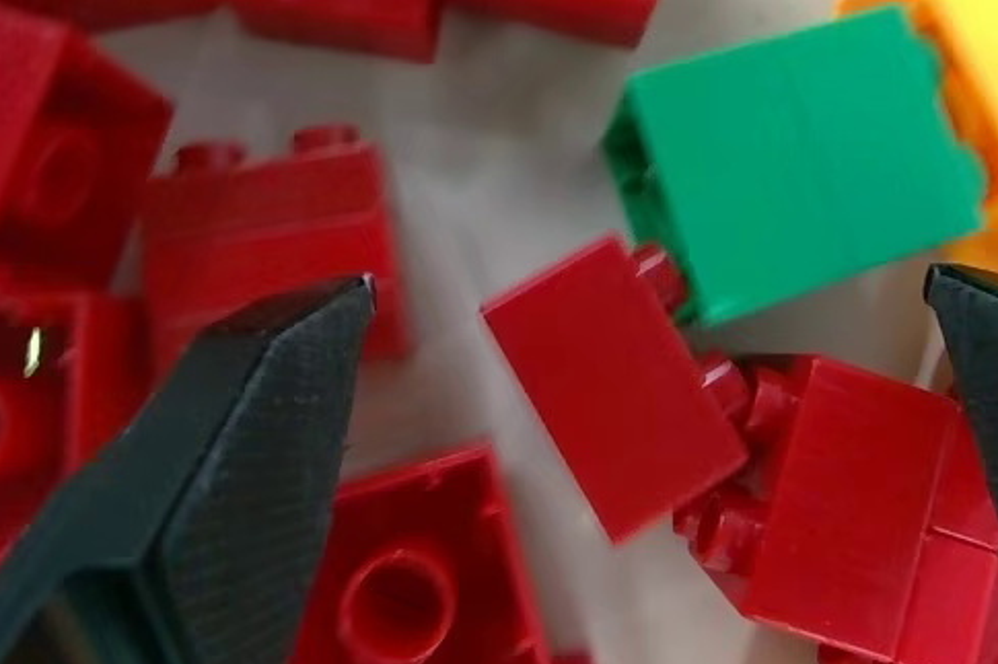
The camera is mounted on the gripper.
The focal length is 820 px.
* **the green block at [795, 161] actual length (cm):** 4.4
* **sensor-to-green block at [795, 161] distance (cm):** 10.0
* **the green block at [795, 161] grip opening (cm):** 3.1
